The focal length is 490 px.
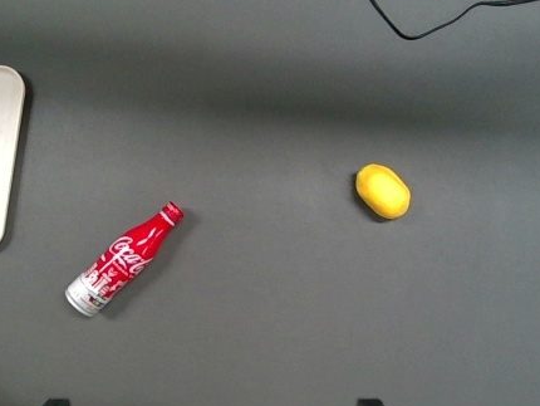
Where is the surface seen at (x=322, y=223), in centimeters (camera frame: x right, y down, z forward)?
(7.3, 2.9, 69.3)

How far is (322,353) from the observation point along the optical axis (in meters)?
0.674

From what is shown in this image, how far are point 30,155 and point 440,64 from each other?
23.77 inches

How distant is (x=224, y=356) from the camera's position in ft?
2.188

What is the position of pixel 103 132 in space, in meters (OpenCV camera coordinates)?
(-0.240, -0.101, 0.693)

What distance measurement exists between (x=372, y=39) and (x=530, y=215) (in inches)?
13.30

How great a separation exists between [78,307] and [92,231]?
0.109m

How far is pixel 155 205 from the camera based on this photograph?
2.247ft

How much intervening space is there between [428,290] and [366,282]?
9.0 cm

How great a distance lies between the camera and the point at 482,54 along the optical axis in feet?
2.396

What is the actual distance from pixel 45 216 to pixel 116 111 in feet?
0.599

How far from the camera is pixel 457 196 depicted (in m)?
0.707

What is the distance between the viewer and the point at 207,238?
2.241 feet

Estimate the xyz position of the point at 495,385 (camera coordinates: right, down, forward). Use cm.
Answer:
(31.8, 25.8, 68.2)

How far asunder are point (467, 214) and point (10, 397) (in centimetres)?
70.3

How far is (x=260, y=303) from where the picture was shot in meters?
0.677

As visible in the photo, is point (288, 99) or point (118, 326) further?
point (288, 99)

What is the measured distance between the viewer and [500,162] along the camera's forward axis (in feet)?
2.346

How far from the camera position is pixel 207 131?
700mm
